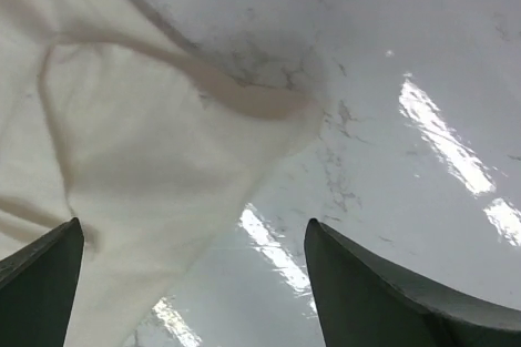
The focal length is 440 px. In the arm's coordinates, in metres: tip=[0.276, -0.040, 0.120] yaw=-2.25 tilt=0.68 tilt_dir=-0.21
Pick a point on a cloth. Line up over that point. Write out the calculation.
Cloth: pixel (20, 103)
Going straight down, the gripper lands at: (249, 170)
Error right in the picture ≈ -0.140 m
Error up in the picture ≈ 0.031 m
Picture right, in the arm's axes = (cos(yaw), sin(yaw)) = (cos(-2.25), sin(-2.25)) = (-0.628, -0.778)
Picture up, in the arm's axes = (-sin(yaw), cos(yaw)) = (0.778, -0.628)
Move = error right * picture right + error up * picture up = -0.140 * (-0.628, -0.778) + 0.031 * (0.778, -0.628) = (0.112, 0.089) m
Goal = tip + move = (0.276, -0.040) + (0.112, 0.089) = (0.388, 0.049) m
Length of the move = sqrt(0.112^2 + 0.089^2) = 0.143 m
Lined up before the move (within 0.02 m)? 0.143 >= 0.02, so no
